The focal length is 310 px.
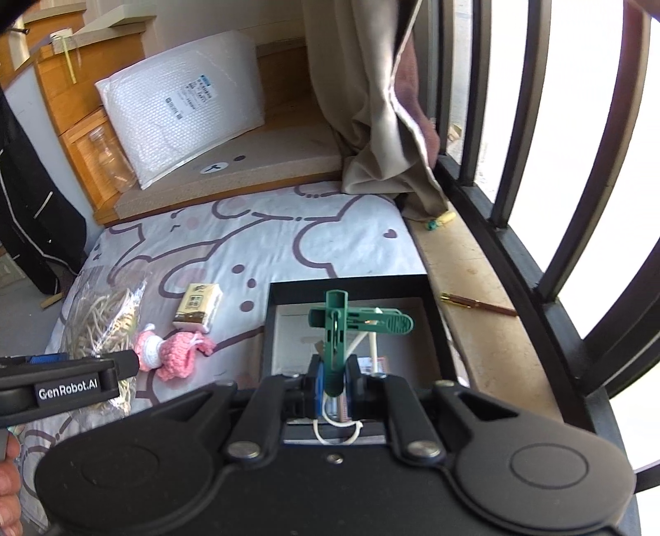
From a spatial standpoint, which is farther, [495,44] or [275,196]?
[275,196]

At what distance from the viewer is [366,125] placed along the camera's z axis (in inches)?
24.58

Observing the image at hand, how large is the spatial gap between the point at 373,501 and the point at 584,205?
33.1 cm

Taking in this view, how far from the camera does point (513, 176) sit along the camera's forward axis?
35.5cm

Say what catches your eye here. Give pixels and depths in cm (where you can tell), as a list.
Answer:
- green clothes peg (342, 326): 13.2 cm
- small tan packet (198, 307): 40.3 cm
- black box (272, 330)

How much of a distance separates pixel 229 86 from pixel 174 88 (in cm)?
15.2

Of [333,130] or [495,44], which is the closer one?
[495,44]

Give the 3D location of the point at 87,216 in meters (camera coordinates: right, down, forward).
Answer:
(-0.654, -0.182, 0.594)

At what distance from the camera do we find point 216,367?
0.370 metres

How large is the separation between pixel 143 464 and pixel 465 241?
62.0 centimetres

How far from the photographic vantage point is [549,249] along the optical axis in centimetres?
34.4

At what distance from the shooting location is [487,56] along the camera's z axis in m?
0.323

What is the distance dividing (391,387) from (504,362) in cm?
40.5

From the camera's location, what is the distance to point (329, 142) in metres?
0.633

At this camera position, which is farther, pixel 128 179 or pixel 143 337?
pixel 128 179

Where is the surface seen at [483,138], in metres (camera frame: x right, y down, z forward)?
(0.249, -0.250, 0.437)

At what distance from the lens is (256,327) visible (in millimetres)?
408

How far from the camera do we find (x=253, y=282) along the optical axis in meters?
0.462
